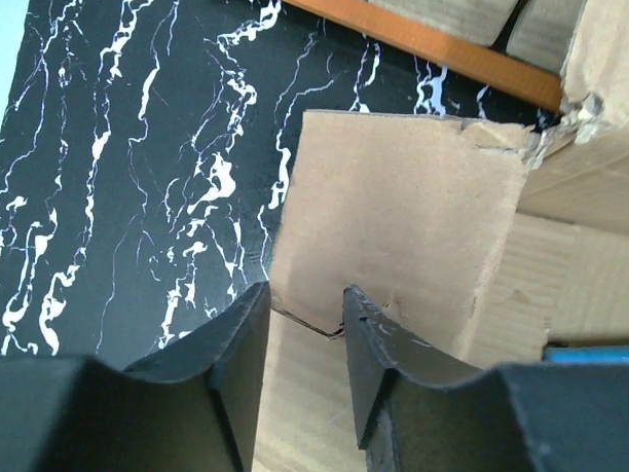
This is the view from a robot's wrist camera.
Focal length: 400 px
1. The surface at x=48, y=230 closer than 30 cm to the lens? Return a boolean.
false
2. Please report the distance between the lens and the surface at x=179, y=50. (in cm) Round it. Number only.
36
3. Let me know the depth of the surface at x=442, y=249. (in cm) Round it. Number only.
15
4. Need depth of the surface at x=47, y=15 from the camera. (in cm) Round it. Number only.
38
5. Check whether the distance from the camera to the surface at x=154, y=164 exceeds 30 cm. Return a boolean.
true
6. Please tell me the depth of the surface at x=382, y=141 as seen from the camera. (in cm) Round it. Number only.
15
